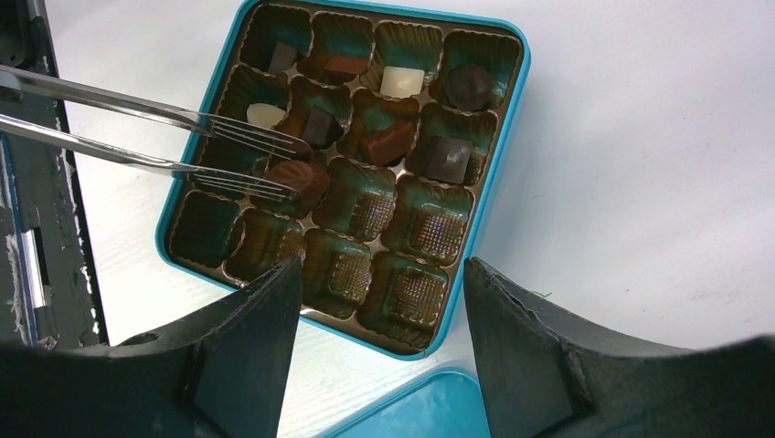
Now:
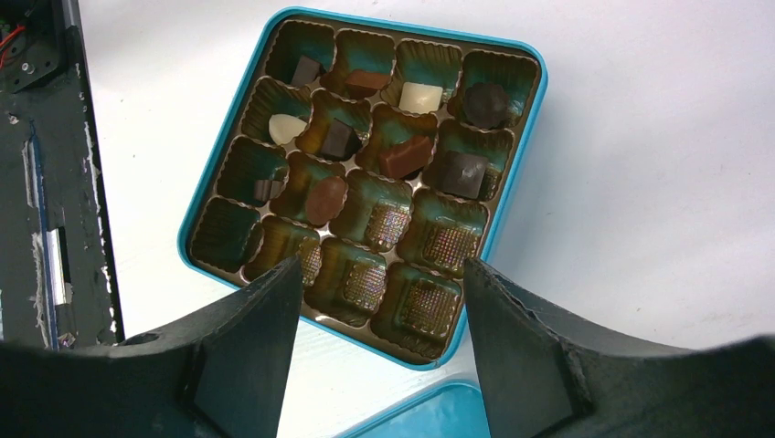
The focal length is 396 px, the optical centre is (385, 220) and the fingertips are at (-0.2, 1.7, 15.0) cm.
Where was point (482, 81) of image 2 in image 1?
[464, 63]
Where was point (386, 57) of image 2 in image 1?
[364, 40]
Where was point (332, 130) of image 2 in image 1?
[312, 117]
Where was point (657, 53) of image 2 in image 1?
[641, 29]
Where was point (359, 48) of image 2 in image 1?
[337, 32]
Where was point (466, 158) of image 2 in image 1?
[450, 142]
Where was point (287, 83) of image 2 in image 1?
[264, 70]
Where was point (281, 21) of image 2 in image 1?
[255, 5]
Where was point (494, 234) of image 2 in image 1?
[480, 219]
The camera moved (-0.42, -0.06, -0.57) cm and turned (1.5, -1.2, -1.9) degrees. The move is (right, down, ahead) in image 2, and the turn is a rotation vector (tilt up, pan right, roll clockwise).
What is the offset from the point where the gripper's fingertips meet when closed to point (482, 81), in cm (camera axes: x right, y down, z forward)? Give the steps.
In image 1: (464, 63)
Lens distortion: small
With the camera's turn undone = (464, 63) rotated by (-1.5, 1.2, 1.9) degrees = (477, 77)
Disparity in x = 477 − 482 = -5 px, too small to triangulate
Depth ≈ 24.3 cm
Right of the camera = (x − centre x) × depth / focal length = (482 − 385) × 24.3 / 396 = 6.0 cm
Down from the camera = (y − centre y) × depth / focal length = (81 − 220) × 24.3 / 396 = -8.5 cm
Offset = (right, down, depth) − fingertips = (6.0, -8.5, 24.3) − (-0.2, 1.7, 15.0) = (6.2, -10.2, 9.3) cm
Between the fingers? no
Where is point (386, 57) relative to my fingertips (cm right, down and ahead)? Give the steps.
In image 1: (364, 40)
Lens distortion: small
With the camera's turn undone = (364, 40) rotated by (-1.5, 1.2, 1.9) degrees = (378, 52)
Disparity in x = 378 − 386 = -8 px, too small to triangulate
Depth ≈ 25.3 cm
Right of the camera = (x − centre x) × depth / focal length = (386 − 385) × 25.3 / 396 = 0.1 cm
Down from the camera = (y − centre y) × depth / focal length = (57 − 220) × 25.3 / 396 = -10.4 cm
Offset = (right, down, depth) − fingertips = (0.1, -10.4, 25.3) − (-0.2, 1.7, 15.0) = (0.3, -12.1, 10.3) cm
Between the fingers? no
